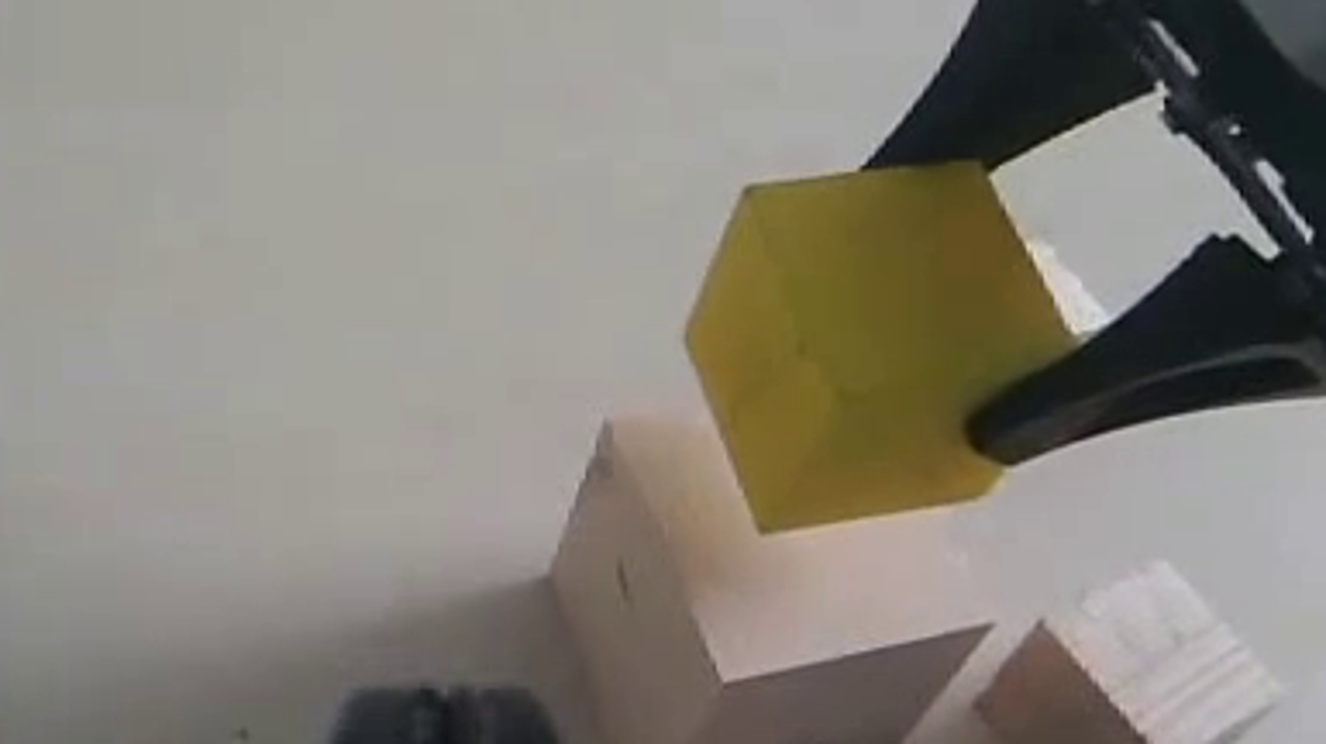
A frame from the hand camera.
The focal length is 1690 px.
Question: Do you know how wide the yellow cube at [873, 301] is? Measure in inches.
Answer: Approx. 3.1 inches

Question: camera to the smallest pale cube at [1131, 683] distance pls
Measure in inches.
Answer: Approx. 18.0 inches

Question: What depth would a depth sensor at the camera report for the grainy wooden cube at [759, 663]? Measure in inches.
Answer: Approx. 16.1 inches

